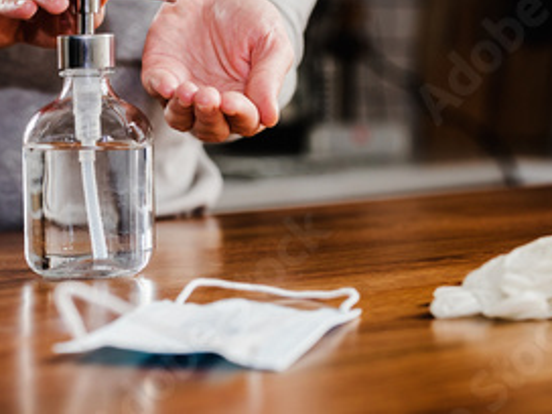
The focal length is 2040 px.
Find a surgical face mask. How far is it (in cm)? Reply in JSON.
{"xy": [205, 323], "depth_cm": 112.2}
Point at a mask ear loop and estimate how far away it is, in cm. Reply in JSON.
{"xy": [272, 291], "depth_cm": 124.3}
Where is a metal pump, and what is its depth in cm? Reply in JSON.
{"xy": [86, 27], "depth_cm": 130.4}
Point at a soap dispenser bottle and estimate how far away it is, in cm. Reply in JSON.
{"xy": [90, 161], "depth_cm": 130.1}
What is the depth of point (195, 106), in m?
1.328
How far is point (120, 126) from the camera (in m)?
1.307
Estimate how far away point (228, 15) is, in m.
1.466
